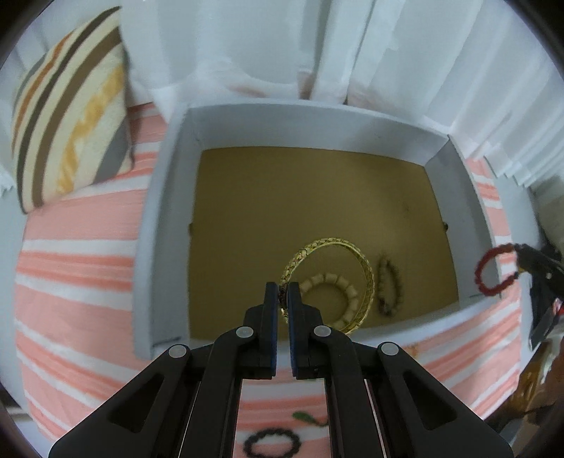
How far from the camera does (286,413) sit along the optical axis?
0.206 metres

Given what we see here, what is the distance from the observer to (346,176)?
13.28 inches

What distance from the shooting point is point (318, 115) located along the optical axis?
0.278 metres

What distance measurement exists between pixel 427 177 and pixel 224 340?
0.469m

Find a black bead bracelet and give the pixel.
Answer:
(271, 442)

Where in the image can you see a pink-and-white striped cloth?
[71, 275]

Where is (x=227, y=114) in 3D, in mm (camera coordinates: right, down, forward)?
(-73, -164, 263)

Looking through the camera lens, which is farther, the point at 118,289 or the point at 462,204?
the point at 462,204

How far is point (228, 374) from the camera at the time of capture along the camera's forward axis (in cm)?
5.2

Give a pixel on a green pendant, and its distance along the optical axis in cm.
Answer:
(305, 418), 20.4 cm

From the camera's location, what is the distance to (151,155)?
317 mm

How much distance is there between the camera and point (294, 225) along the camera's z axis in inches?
11.64

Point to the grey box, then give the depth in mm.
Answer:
[159,229], 185 mm

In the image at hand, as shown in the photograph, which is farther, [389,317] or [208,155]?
[208,155]

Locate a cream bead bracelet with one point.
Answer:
(347, 287)

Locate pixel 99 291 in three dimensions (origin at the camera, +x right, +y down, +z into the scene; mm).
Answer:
(-267, 86, 229)

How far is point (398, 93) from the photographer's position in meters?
0.279

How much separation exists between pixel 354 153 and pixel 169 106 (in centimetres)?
34.9

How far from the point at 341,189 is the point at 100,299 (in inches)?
16.01

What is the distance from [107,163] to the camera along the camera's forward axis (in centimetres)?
26.8

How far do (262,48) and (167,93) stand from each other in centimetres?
17.8

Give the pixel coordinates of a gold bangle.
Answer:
(367,278)

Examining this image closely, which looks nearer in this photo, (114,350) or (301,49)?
(114,350)
